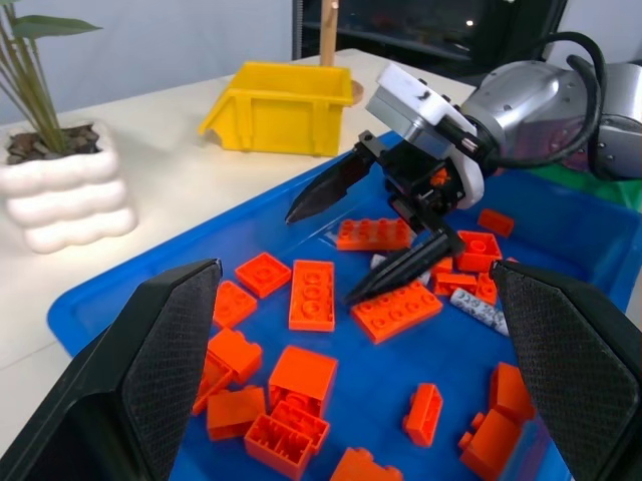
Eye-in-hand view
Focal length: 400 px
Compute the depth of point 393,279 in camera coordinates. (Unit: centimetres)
Depth: 25.7 centimetres.

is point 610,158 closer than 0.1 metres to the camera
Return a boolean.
false

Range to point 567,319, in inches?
Looks like 2.8 inches.

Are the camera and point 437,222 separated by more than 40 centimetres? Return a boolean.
false

